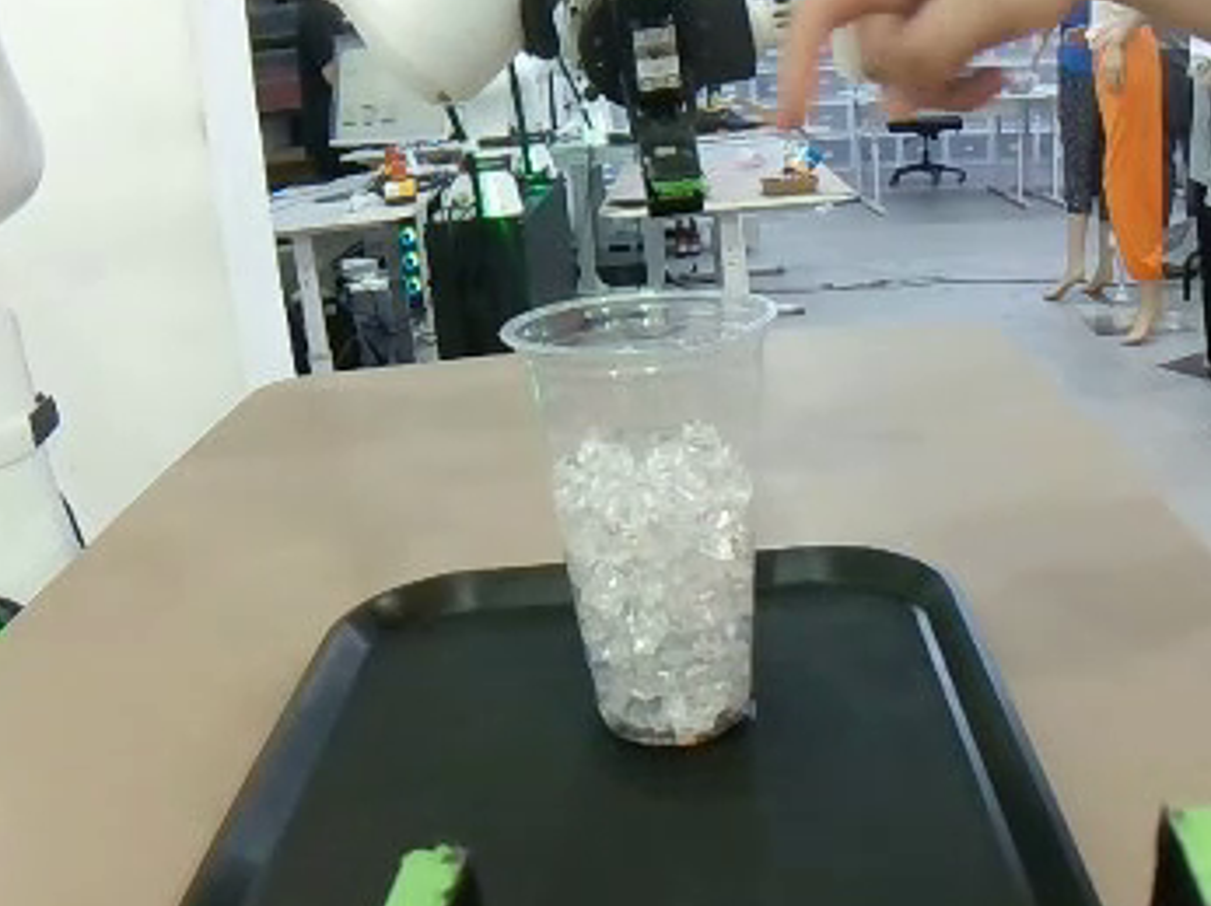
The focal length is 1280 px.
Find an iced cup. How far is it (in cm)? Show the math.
Pixel: (656, 505)
Opposite edges: (623, 734), (641, 290)
Size in the image = sqrt((641 - 623)^2 + (734 - 290)^2) = 444 px
Physical size ≈ 15.2 cm
Distance = focal length * physical size / size in the image = 1280 * 15.2 / 444 = 43.8 cm
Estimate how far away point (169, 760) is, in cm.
44.3
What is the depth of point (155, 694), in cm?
49.5
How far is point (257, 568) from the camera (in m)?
0.622
